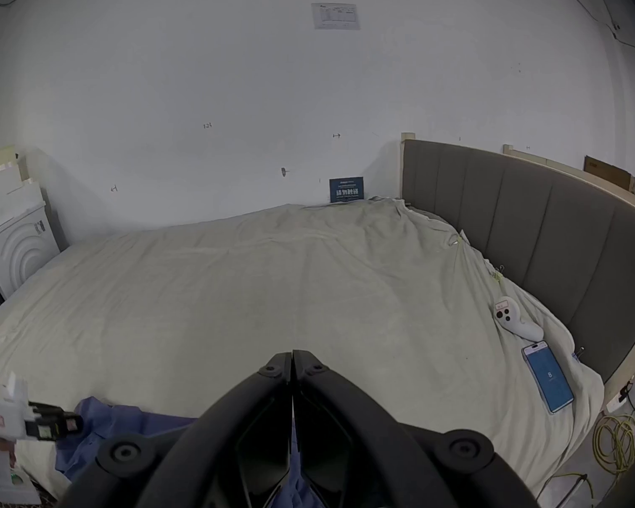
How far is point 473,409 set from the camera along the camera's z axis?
0.267 metres

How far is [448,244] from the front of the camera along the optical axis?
660mm

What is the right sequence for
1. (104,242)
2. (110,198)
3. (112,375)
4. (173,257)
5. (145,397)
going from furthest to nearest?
(110,198)
(104,242)
(173,257)
(112,375)
(145,397)

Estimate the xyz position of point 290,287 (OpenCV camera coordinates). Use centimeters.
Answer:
(-6.4, 8.0, 56.3)

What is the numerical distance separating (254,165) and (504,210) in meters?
1.025

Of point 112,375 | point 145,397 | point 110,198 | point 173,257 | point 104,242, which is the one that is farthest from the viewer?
point 110,198

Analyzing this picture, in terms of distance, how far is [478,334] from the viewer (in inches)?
15.04

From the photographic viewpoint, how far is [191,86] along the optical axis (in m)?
0.835

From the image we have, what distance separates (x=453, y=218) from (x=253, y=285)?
2.173 feet

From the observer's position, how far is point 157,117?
865 millimetres

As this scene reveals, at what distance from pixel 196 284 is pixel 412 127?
3.994ft

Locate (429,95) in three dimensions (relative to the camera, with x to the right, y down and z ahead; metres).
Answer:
(0.609, -0.824, 0.998)

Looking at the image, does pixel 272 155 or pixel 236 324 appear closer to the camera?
pixel 236 324

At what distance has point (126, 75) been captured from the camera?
709 millimetres

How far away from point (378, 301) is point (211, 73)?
1168 millimetres

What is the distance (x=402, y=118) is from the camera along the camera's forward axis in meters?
1.050

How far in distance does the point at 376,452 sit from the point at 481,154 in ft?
2.471

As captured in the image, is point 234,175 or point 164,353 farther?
point 234,175

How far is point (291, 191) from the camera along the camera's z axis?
1.156 m

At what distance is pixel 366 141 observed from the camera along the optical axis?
42.85 inches

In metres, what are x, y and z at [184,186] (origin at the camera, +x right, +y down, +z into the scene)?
(-0.671, -0.342, 1.055)

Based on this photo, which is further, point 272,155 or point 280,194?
point 280,194

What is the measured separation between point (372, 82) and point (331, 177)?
53.7 cm
